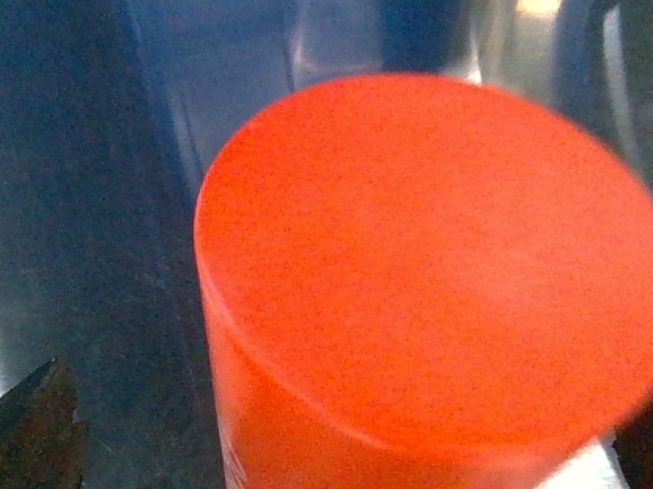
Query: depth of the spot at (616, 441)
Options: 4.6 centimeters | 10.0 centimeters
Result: 10.0 centimeters
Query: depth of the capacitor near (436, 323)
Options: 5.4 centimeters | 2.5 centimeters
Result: 5.4 centimeters
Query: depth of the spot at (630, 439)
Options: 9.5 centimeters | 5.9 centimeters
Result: 9.5 centimeters
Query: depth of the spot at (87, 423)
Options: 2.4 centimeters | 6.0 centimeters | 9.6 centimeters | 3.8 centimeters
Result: 9.6 centimeters
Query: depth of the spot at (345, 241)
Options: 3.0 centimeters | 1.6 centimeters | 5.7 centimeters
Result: 5.7 centimeters
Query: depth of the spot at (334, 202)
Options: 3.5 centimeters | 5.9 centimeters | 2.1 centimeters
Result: 5.9 centimeters
